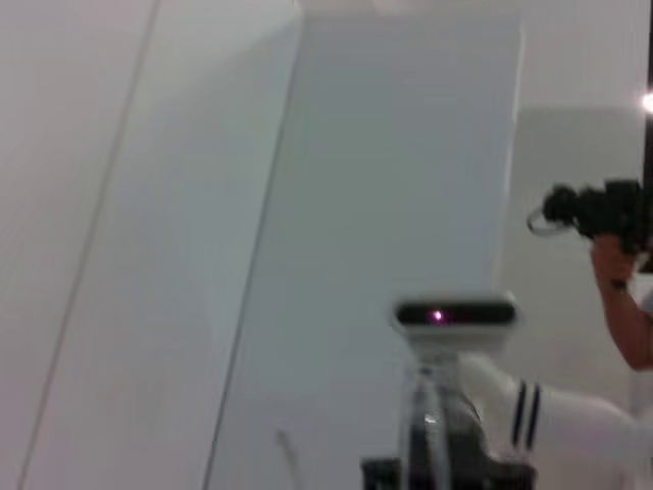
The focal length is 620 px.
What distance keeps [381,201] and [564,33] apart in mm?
1439

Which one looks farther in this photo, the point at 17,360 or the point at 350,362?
the point at 350,362

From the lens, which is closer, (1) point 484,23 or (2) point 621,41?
(1) point 484,23

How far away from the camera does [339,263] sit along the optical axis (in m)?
0.997

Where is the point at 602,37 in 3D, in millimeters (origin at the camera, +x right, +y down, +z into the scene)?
(923, -690, 2052)

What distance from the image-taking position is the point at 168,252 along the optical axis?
788mm

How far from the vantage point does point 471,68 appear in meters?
1.051

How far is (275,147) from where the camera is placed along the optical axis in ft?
3.546

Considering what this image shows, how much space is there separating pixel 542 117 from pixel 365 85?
113.0 centimetres

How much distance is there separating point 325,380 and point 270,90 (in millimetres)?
485

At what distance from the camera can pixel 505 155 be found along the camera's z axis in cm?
99.7

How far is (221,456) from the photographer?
3.119 ft

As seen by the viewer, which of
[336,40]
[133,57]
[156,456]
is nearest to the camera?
[133,57]

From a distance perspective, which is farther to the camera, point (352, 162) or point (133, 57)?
point (352, 162)

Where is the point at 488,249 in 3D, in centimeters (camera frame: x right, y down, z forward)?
(25.5, 0.2, 94.6)

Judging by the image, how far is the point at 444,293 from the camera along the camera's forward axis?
0.940m

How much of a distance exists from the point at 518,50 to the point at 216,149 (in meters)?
0.542

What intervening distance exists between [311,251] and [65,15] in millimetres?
534

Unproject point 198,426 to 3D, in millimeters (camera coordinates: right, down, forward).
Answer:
(-176, 259, 908)

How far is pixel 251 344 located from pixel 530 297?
44.52 inches

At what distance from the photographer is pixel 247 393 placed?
97.1 centimetres

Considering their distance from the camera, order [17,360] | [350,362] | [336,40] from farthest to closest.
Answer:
[336,40]
[350,362]
[17,360]

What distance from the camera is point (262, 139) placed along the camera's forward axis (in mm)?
1030
